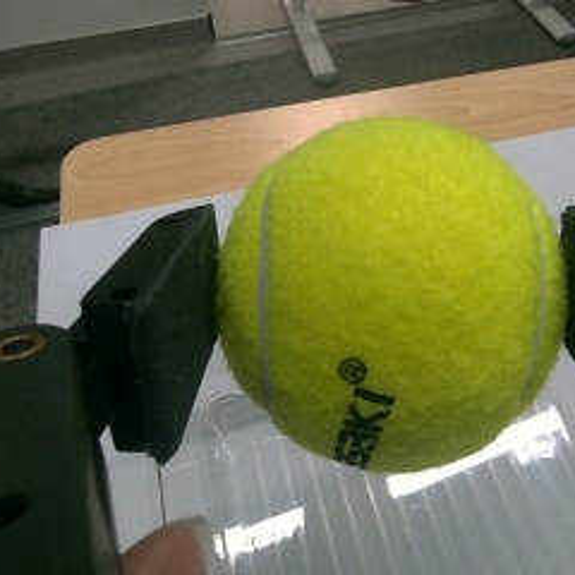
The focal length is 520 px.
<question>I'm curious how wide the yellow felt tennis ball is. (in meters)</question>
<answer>about 0.065 metres</answer>
